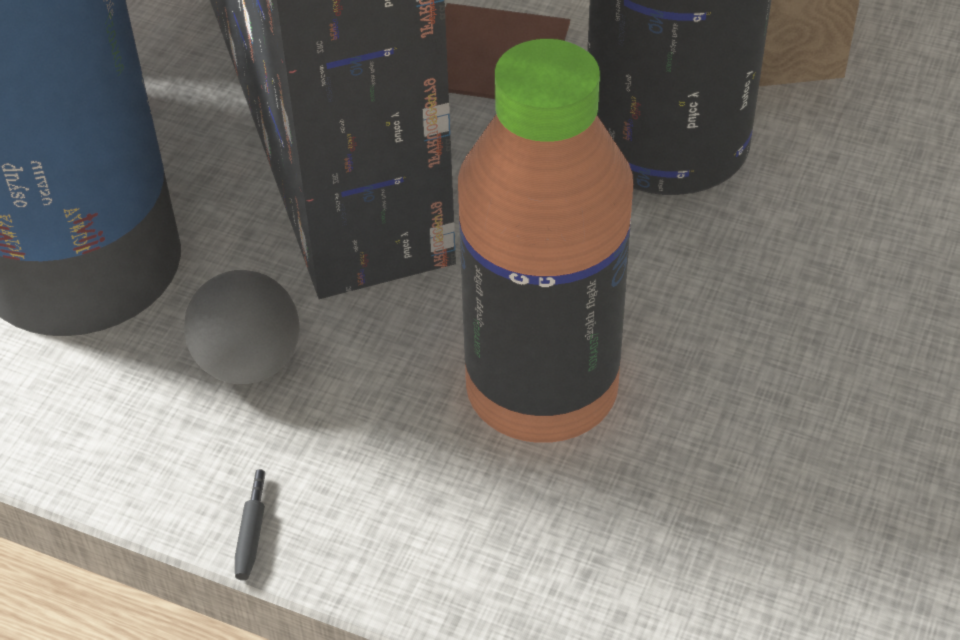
the ball at column 241, row 327 depth estimate ... 54.8 centimeters
range offset pixel column 218, row 1 behind pixel column 11, row 25 ... 19.2 centimeters
camera-to-pixel column 500, row 143 distance ... 47.9 centimeters
